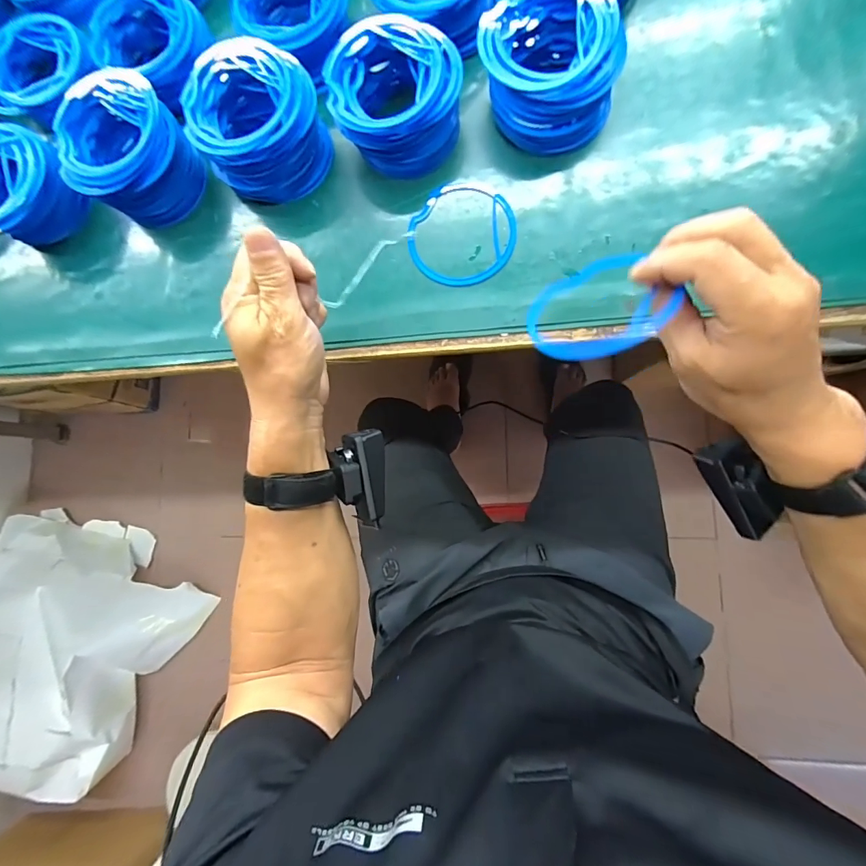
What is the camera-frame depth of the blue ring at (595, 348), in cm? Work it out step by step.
Edges: (548, 357), (680, 288)
Actual span across the line of sight: about 9.8 cm
Span in pixels = sqrt((680 - 548)^2 + (357 - 288)^2) = 149 px
Focal length: about 420 px
Depth = focal length * actual span / span in pixels = 420 * 9.8 / 149 = 27.6 cm
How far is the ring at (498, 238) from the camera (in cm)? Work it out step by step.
Edges: (406, 236), (517, 236)
Actual span across the line of sight: about 9.9 cm
Span in pixels = 517 - 406 = 111 px
Depth = focal length * actual span / span in pixels = 420 * 9.9 / 111 = 37.5 cm
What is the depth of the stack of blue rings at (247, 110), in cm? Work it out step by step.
Edges: (257, 38), (257, 202)
Actual span across the line of sight: about 14.7 cm
Span in pixels = 202 - 38 = 164 px
Depth = focal length * actual span / span in pixels = 420 * 14.7 / 164 = 37.6 cm
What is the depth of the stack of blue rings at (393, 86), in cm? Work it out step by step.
Edges: (393, 13), (393, 178)
Actual span across the line of sight: about 14.2 cm
Span in pixels = 178 - 13 = 165 px
Depth = focal length * actual span / span in pixels = 420 * 14.2 / 165 = 36.1 cm
